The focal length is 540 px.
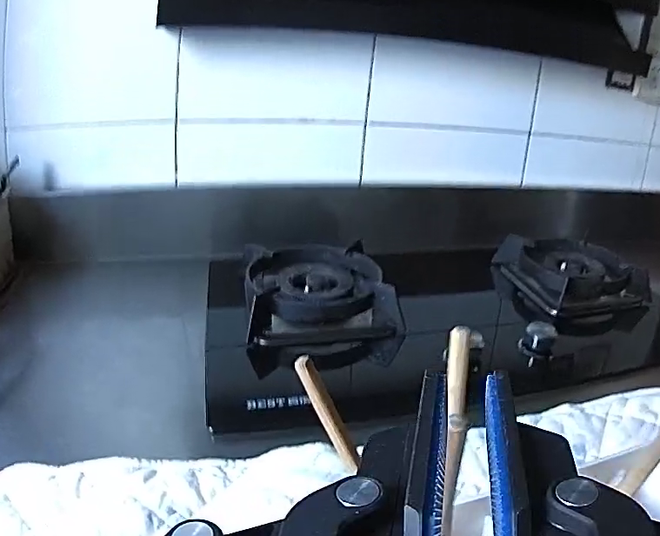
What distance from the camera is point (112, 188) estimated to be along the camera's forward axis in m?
0.86

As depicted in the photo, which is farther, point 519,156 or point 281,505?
point 519,156

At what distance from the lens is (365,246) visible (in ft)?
3.19

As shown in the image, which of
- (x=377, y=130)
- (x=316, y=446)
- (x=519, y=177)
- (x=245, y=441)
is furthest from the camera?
(x=519, y=177)

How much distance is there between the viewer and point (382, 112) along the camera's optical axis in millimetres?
909

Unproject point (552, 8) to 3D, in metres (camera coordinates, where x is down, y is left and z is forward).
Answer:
(-0.469, -0.376, 0.818)

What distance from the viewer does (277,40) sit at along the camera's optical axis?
2.718 feet

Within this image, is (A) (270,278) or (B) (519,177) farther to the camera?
(B) (519,177)

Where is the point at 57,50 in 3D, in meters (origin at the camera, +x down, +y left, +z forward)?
(-0.344, 0.478, 0.767)

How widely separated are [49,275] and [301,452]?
0.59 m

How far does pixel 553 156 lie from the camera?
997mm

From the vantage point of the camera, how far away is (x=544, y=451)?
8.6cm

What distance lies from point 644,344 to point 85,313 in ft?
2.67

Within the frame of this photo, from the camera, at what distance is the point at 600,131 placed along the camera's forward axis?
98.9 cm

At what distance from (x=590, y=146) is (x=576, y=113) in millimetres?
84

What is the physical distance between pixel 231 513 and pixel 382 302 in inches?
14.71

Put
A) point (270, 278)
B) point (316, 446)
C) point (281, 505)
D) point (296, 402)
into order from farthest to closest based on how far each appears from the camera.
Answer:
1. point (270, 278)
2. point (296, 402)
3. point (316, 446)
4. point (281, 505)

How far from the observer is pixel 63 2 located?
73.4 centimetres

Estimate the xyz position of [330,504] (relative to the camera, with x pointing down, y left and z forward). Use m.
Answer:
(0.036, 0.001, 0.077)

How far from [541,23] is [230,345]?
72.5cm

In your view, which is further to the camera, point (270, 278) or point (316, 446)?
point (270, 278)

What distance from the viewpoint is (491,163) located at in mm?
983

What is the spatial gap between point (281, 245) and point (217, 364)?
1.163ft
